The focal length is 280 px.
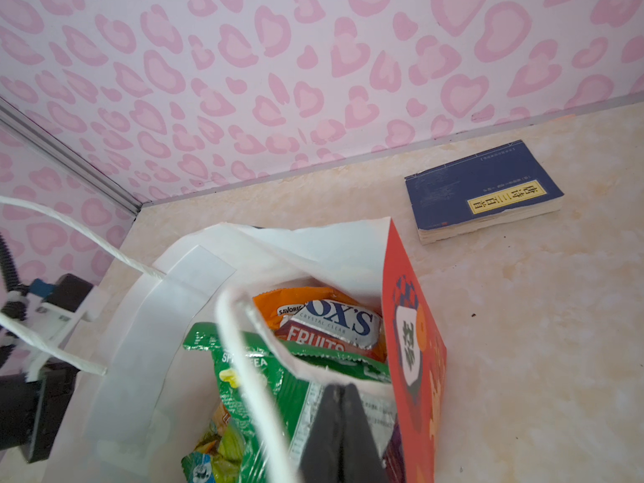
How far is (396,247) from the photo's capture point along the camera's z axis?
0.13 meters

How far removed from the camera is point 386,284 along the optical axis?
0.11 metres

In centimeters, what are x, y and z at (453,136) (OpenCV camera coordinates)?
(24.6, -18.3, 50.6)

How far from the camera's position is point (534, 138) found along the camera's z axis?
42.3 centimetres

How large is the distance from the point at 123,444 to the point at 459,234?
0.40 m

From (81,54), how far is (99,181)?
352 millimetres

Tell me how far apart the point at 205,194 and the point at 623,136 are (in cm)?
81.5

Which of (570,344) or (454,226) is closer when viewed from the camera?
(570,344)

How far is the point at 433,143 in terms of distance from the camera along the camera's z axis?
0.51m

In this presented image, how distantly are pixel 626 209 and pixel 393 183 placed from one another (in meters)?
0.31

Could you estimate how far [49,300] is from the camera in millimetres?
289

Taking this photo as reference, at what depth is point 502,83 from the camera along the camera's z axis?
1.421 feet

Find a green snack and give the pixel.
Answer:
(281, 400)

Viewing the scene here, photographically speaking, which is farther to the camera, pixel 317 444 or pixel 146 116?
pixel 146 116

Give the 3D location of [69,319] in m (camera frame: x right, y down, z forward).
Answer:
(-0.248, 0.071, 0.291)

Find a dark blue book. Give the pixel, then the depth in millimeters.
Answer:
[482,191], 398 millimeters

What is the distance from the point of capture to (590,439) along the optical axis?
245 mm

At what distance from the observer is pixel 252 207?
0.62 metres
